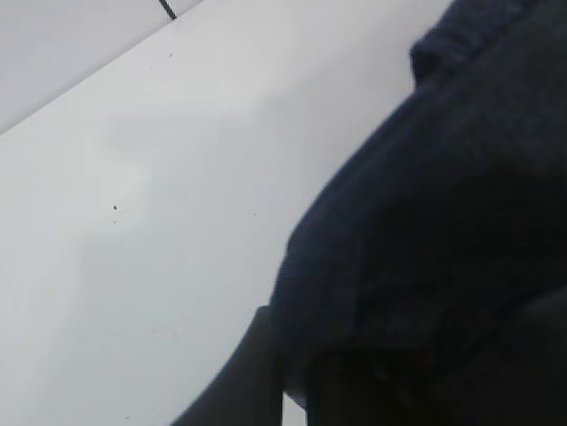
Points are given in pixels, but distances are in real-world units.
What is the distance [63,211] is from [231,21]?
0.543 feet

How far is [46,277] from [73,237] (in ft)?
0.09

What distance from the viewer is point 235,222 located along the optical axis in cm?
27.4

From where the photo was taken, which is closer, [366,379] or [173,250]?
[366,379]

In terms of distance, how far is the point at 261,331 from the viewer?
10.4 centimetres

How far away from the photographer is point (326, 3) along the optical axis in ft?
1.08

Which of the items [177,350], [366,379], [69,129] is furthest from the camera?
[69,129]

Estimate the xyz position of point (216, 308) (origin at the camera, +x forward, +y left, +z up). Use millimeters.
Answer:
(255, 33, -47)

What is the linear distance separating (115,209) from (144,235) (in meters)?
0.03

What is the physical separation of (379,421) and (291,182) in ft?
0.68

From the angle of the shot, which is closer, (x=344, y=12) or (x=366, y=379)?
(x=366, y=379)

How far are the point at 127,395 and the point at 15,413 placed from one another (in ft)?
0.20

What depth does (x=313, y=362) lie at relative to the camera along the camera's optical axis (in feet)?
0.30

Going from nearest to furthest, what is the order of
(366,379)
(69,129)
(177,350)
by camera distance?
1. (366,379)
2. (177,350)
3. (69,129)

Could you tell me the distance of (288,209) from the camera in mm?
269

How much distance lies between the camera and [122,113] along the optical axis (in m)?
0.34

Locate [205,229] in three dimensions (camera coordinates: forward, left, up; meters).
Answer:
(0.278, 0.042, -0.009)

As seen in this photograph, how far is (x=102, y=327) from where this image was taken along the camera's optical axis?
26.8cm

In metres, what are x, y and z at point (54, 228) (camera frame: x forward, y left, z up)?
(0.309, 0.136, -0.009)

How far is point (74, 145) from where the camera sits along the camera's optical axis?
13.20 inches

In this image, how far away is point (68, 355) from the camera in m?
0.27
